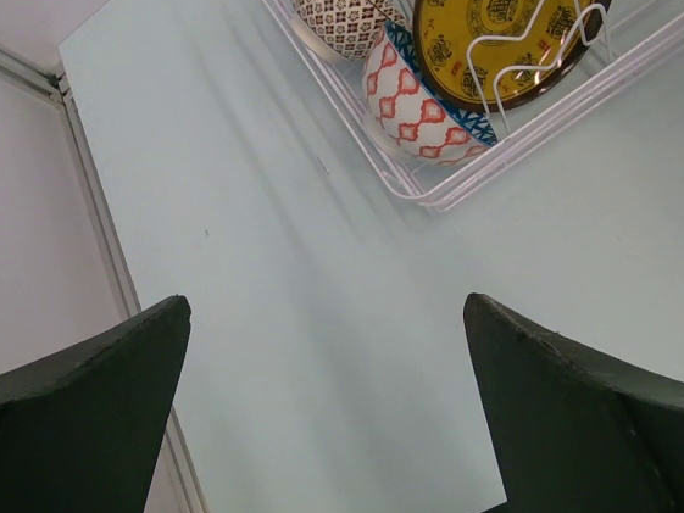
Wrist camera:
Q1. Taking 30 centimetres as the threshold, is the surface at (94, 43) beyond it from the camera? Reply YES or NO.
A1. YES

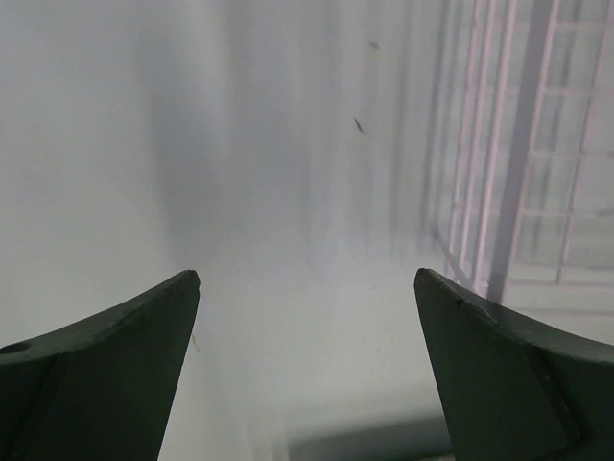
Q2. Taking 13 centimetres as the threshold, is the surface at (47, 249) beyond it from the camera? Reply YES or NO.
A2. YES

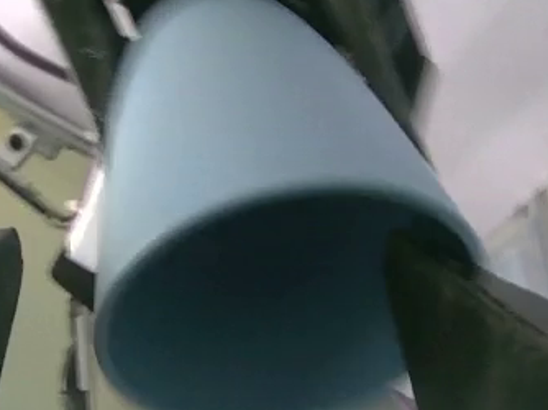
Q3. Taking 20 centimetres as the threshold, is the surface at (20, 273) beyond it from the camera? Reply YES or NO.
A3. NO

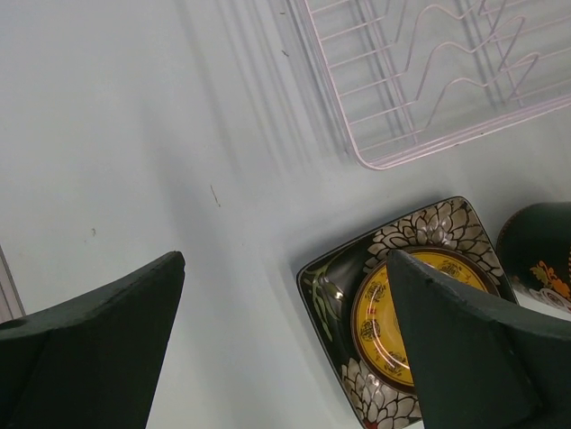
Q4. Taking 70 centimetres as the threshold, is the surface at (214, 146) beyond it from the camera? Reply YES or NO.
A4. NO

